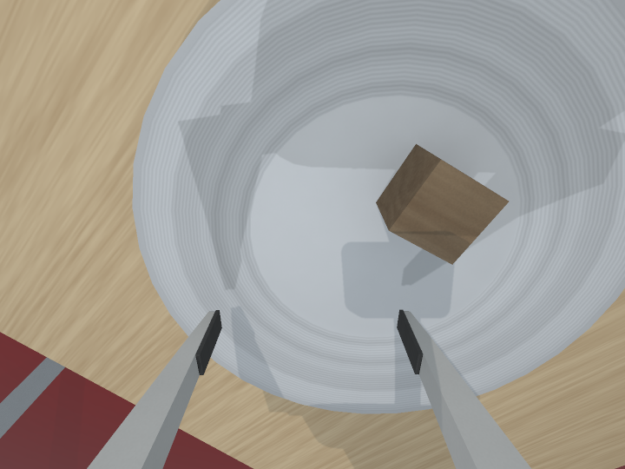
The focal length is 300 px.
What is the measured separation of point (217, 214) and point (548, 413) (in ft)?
0.94

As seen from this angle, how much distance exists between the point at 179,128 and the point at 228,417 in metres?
0.23

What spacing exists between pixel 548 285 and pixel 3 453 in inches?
114.73

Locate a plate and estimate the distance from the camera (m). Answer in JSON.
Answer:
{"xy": [317, 155], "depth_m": 0.147}

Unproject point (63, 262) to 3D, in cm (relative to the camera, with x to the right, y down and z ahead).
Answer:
(-15.1, 1.7, 18.4)

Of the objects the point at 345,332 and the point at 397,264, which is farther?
the point at 345,332

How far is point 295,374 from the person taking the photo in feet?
0.65

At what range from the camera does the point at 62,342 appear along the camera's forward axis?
0.702 ft

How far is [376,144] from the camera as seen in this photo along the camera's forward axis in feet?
0.47

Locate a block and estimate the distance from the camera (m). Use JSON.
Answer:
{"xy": [437, 205], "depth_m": 0.121}

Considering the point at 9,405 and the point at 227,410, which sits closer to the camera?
the point at 227,410

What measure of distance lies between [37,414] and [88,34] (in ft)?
7.63

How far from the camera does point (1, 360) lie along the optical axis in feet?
4.80

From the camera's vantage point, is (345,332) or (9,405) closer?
(345,332)

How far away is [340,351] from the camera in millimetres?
199

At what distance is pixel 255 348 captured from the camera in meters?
0.19

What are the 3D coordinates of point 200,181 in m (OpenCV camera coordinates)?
(-0.054, -0.026, 0.145)

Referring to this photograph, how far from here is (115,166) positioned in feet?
0.51

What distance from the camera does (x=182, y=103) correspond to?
0.408ft
